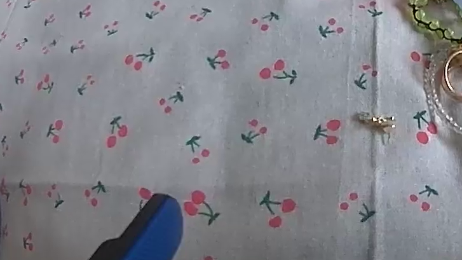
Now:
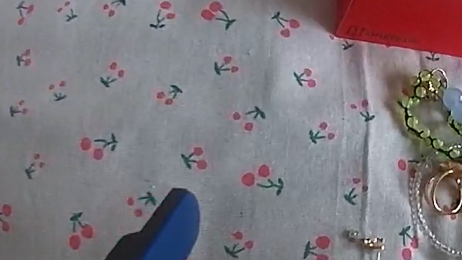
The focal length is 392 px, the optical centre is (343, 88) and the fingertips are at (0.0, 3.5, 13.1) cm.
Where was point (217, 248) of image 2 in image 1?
[234, 137]
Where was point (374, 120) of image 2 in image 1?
[382, 16]
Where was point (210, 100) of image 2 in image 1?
[234, 15]
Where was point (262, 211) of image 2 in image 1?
[277, 100]
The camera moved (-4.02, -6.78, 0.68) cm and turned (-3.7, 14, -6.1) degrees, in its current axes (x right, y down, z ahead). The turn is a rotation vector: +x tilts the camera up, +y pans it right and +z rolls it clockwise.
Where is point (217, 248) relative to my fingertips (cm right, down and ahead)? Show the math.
In image 1: (234, 137)
Lens distortion: too large to triangulate
Depth by eye ≈ 15.5 cm
Right of the camera ≈ -5.5 cm
Down from the camera ≈ 7.0 cm
From the fingertips = (right, down, depth) - fingertips = (-5.5, 7.0, 15.5) - (0.0, 3.5, 13.1) = (-5.5, 3.5, 2.4) cm
Is that point where the fingertips would close? no
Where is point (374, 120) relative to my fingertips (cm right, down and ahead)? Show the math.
In image 1: (382, 16)
Lens distortion: small
With the camera's turn undone = (382, 16) rotated by (3.7, -14, 6.1) degrees = (295, -11)
Parallax in y = -11 - 120 = -131 px
Pixels from centre = -11 - 88 = -99 px
Depth = (focal length * move down - pixels from centre * move ahead) / parallax = (392 * (-6.78) - (-99) * 0.68) / (-131) = (-2657.76 - (-67.32)) / (-131) = -2590.44 / (-131) = 19.8 cm
Right of the camera = (x - centre x) * depth / focal length = (374 - 343) * 19.8 / 392 = 1.6 cm
Down from the camera = (y - centre y) * depth / focal length = (120 - 88) * 19.8 / 392 = 1.6 cm
From the fingertips = (right, down, depth) - fingertips = (1.6, 1.6, 19.8) - (0.0, 3.5, 13.1) = (1.6, -1.9, 6.7) cm
Is that point where the fingertips would close? no
